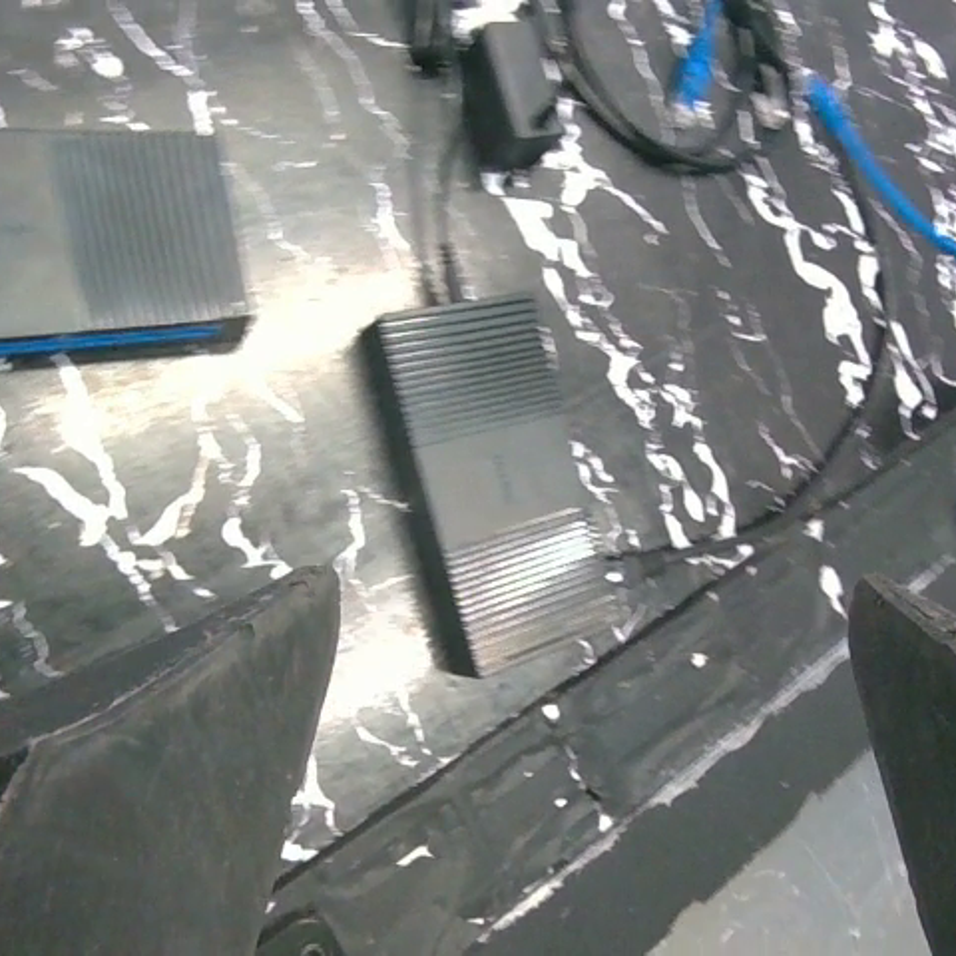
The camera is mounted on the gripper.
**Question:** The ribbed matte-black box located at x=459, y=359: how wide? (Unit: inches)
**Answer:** Roughly 2.6 inches.

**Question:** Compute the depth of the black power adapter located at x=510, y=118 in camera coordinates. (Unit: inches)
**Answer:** Roughly 13.4 inches.

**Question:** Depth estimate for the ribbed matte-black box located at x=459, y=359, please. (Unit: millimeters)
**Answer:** Roughly 325 millimeters.

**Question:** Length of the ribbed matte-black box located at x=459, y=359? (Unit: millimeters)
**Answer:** Roughly 136 millimeters.

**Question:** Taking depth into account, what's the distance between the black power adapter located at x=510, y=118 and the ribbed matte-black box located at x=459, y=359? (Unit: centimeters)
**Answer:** Roughly 10.1 centimeters.

